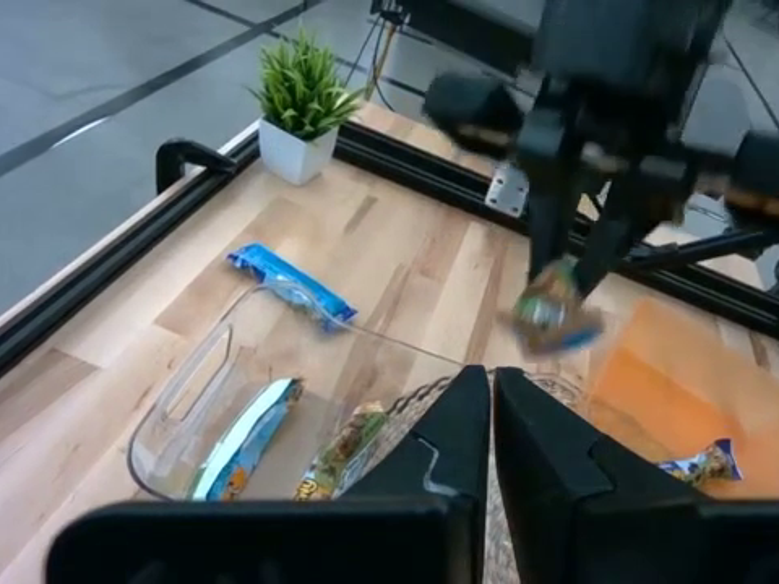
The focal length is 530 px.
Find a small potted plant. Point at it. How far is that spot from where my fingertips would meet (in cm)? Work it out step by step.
Where the fingertips would meet: at (491, 389), depth: about 11.0 cm
Small potted plant: at (305, 103), depth: about 54.9 cm
Ahead = object depth - fingertip depth = 54.9 - 11.0 = 43.9 cm
Right of the fingertips: about -15.4 cm
Down from the fingertips: about -22.3 cm
Total distance = sqrt(ahead^2 + right^2 + down^2) = sqrt(43.9^2 + (-15.4)^2 + (-22.3)^2) = 51.6 cm
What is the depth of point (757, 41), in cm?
475.5
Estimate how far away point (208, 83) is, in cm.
226.1
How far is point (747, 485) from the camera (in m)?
0.498
